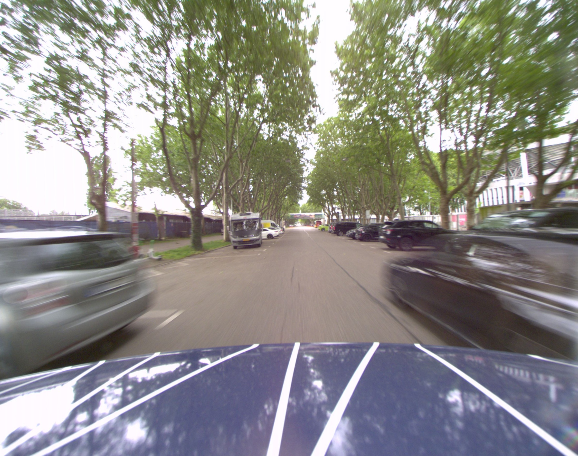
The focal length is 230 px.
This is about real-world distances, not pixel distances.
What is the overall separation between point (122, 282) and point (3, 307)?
1.04 metres

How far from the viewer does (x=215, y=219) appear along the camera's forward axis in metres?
53.8

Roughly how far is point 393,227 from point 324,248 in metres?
4.56

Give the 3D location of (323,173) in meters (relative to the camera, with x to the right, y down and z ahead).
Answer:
(7.33, -11.20, 47.91)

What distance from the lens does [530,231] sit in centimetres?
545

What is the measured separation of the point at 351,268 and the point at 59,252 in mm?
7724

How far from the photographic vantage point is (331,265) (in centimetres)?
949

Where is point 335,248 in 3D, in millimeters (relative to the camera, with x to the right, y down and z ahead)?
(3182, 1356, 15754)

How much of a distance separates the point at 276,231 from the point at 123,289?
81.8 ft

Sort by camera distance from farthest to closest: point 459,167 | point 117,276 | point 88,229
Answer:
point 459,167
point 88,229
point 117,276

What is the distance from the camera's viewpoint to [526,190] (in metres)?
66.7

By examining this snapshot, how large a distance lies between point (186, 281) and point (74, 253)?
17.9 ft

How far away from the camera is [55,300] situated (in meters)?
2.44

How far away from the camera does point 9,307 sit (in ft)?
7.36

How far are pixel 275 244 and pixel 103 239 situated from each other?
1274cm

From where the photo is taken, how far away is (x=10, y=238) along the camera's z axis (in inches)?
523

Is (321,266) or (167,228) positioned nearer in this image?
(321,266)

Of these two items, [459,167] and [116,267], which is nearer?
[116,267]

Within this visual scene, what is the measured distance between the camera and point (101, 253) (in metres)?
3.24

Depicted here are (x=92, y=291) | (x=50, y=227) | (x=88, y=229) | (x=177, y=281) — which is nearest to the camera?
(x=92, y=291)

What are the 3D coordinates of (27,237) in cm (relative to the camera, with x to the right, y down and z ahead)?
(-1493, 51, 1404)

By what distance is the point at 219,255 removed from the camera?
49.4 feet

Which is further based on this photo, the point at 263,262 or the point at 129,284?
the point at 263,262
